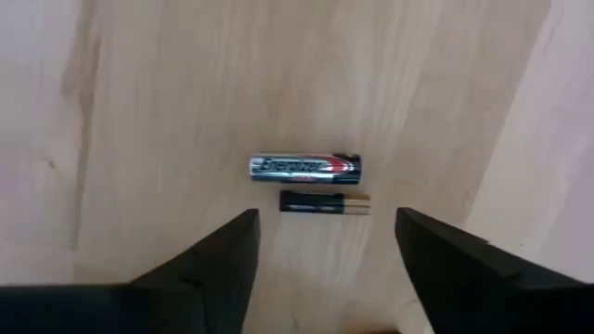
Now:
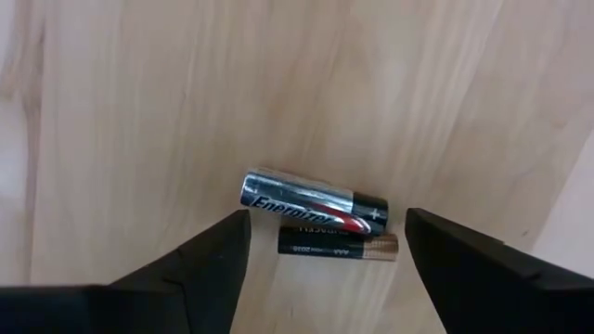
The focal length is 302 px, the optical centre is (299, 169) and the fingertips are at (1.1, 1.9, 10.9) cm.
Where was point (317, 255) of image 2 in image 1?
[310, 212]
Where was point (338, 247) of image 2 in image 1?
[325, 204]
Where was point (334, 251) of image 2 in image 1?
[322, 208]
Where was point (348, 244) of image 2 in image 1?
[332, 202]
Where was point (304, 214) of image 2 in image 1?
[298, 178]
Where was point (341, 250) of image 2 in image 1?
[327, 206]
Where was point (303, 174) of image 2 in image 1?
[294, 151]
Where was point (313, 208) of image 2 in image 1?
[304, 170]
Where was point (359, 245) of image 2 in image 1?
[341, 202]
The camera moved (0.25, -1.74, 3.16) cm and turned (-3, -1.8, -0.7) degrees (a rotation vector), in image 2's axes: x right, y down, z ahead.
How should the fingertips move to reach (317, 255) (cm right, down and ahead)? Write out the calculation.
In image 1: (310, 212)
Lens distortion: small
With the camera's turn undone = (310, 212) rotated by (3, 1.8, 0.7) degrees = (319, 196)
Disparity in y = 196 − 255 = -59 px
Pixels from centre = 196 − 169 = 27 px
Depth = (focal length × move down − pixels from centre × move ahead) ÷ disparity = (302 × (-1.74) − 27 × 3.16) ÷ (-59) = (-525.48 − 85.32) ÷ (-59) = -610.8 ÷ (-59) = 10.4 cm
Right of the camera = (x − centre x) × depth ÷ focal length = (317 − 299) × 10.4 ÷ 302 = 0.6 cm
Down from the camera = (y − centre y) × depth ÷ focal length = (255 − 169) × 10.4 ÷ 302 = 3.0 cm
Offset = (right, down, depth) − fingertips = (0.6, 3.0, 10.4) − (1.1, 1.9, 10.9) = (-0.5, 1.1, -0.5) cm
Is that point where the fingertips would close? yes
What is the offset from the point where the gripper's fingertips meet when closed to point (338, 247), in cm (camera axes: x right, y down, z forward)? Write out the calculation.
In image 1: (325, 204)
Lens distortion: small
With the camera's turn undone = (325, 204) rotated by (3, 1.8, 0.7) degrees = (334, 189)
Disparity in y = 189 − 247 = -58 px
Pixels from centre = 189 − 169 = 20 px
Depth = (focal length × move down − pixels from centre × move ahead) ÷ disparity = (302 × (-1.74) − 20 × 3.16) ÷ (-58) = (-525.48 − 63.2) ÷ (-58) = -588.68 ÷ (-58) = 10.1 cm
Right of the camera = (x − centre x) × depth ÷ focal length = (338 − 299) × 10.1 ÷ 302 = 1.3 cm
Down from the camera = (y − centre y) × depth ÷ focal length = (247 − 169) × 10.1 ÷ 302 = 2.6 cm
Offset = (right, down, depth) − fingertips = (1.3, 2.6, 10.1) − (1.1, 1.9, 10.9) = (0.2, 0.7, -0.8) cm
Is that point where the fingertips would close? yes
